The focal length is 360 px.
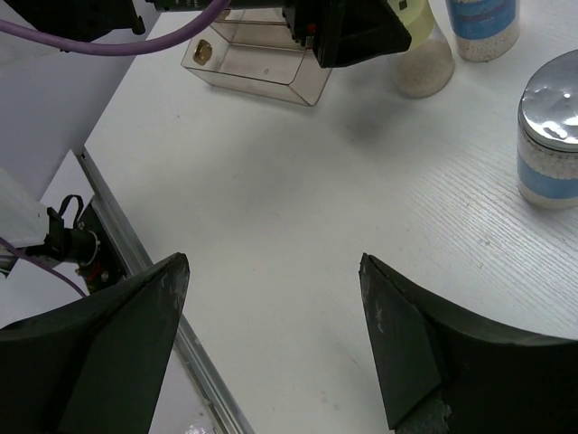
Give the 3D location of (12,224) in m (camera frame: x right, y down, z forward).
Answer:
(-0.389, 0.003, 0.490)

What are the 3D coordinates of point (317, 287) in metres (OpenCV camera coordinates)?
(0.033, 0.076, 0.417)

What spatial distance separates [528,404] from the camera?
51 mm

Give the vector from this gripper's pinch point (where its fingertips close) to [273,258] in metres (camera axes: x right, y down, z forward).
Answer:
(-0.015, 0.030, 0.310)

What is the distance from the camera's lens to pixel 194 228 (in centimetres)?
55.2

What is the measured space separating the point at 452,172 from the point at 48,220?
1.915 feet

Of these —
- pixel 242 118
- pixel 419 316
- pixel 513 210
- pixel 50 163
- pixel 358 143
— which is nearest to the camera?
pixel 419 316

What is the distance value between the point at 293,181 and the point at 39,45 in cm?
29.3

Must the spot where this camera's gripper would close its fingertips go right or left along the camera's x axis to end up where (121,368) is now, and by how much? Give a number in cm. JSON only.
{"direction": "left", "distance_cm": 3.7}

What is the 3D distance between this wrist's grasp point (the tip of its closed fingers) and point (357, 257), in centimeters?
26.3

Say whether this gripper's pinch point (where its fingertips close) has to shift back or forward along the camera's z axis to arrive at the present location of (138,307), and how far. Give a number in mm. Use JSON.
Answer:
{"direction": "back", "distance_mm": 50}

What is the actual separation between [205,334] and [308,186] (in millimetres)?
252

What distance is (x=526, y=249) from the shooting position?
31.3 centimetres

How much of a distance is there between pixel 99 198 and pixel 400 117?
611 mm

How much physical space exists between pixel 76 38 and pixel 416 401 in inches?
12.26

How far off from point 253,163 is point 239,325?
8.95 inches

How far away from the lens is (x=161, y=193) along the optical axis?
61.6 cm

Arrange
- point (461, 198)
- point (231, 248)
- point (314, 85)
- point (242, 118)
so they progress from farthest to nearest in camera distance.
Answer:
point (242, 118), point (231, 248), point (314, 85), point (461, 198)

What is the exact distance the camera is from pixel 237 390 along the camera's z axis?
44.7 centimetres

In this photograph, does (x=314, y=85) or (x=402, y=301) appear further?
(x=314, y=85)

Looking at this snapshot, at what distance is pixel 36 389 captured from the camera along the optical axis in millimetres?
60

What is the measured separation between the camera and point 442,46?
347 mm

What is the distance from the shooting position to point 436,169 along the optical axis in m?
0.37

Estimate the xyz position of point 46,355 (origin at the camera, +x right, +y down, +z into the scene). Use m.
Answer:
(-0.043, 0.024, 0.062)

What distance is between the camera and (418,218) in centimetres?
37.0

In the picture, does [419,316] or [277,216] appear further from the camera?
[277,216]

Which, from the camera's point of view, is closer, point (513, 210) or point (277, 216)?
point (513, 210)
